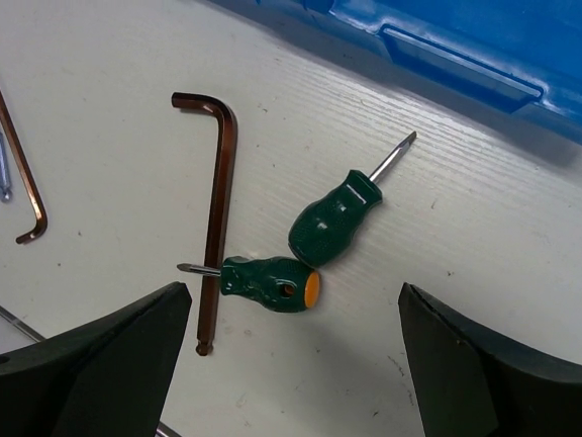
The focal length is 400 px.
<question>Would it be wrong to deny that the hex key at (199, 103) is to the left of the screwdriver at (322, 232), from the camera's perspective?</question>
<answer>yes</answer>
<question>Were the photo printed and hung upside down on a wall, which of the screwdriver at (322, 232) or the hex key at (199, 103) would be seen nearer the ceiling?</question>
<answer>the screwdriver</answer>
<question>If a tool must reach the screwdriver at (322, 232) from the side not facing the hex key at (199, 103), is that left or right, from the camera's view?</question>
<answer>right</answer>
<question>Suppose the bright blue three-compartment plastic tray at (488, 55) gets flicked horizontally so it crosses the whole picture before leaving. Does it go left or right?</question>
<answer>left</answer>
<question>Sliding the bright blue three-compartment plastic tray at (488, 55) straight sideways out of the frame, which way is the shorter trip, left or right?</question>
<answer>right</answer>
